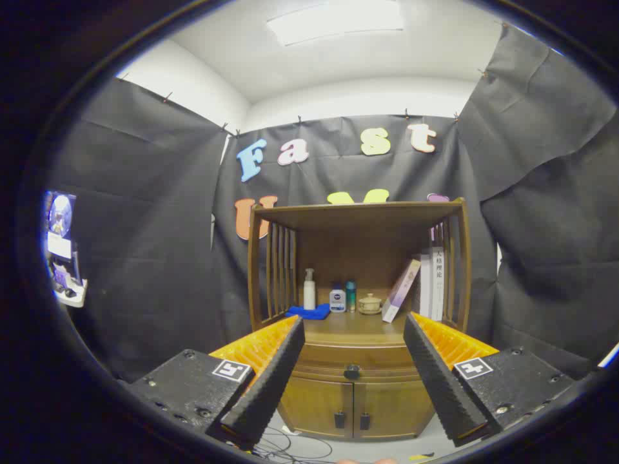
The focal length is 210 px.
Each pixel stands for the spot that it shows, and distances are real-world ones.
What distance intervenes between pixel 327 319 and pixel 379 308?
0.192m

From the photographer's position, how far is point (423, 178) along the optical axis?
107.2cm

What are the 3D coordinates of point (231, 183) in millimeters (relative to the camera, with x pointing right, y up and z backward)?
(-545, 372, -1313)

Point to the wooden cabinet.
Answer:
(356,399)

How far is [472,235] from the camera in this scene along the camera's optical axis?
847 millimetres

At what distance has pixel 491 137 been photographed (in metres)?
0.696

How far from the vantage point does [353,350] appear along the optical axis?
381mm

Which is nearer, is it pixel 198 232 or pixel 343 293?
pixel 343 293

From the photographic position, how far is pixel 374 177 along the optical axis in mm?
1162

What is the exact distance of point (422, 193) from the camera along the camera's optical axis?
104.7cm

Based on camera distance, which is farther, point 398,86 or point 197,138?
point 398,86

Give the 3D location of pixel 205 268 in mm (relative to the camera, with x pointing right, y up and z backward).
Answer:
(-635, -237, -1106)

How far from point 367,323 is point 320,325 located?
0.142m

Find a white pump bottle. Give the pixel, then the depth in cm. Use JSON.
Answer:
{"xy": [310, 289], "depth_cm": 74.2}

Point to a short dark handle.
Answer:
(340,419)

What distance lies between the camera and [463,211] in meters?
0.386

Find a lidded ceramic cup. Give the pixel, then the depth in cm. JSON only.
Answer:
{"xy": [370, 304], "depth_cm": 65.1}

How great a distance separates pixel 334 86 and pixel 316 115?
106.2 centimetres

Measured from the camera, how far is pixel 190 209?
107.5cm

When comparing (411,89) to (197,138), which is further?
(411,89)

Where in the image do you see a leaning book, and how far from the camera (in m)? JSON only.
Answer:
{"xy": [401, 291], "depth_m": 0.540}

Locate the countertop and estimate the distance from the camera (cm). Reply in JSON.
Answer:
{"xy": [353, 325], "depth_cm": 53.4}

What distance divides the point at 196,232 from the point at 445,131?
183.9 centimetres
